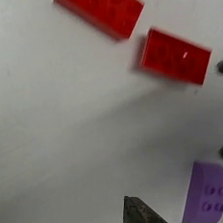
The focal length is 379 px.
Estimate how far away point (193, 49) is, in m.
0.317
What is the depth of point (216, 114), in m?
0.366
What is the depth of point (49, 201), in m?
0.317
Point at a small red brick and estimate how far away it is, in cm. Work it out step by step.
Pixel: (176, 56)
Opposite edges: (166, 78), (180, 38)
Size in pixels = sqrt((180 - 166)**2 + (78 - 38)**2) = 42 px
Real size ~ 3.5 cm
Distance from the camera = focal length * real size / size in pixels = 379 * 3.5 / 42 = 31.6 cm
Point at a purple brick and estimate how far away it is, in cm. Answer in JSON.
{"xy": [206, 192], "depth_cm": 35.7}
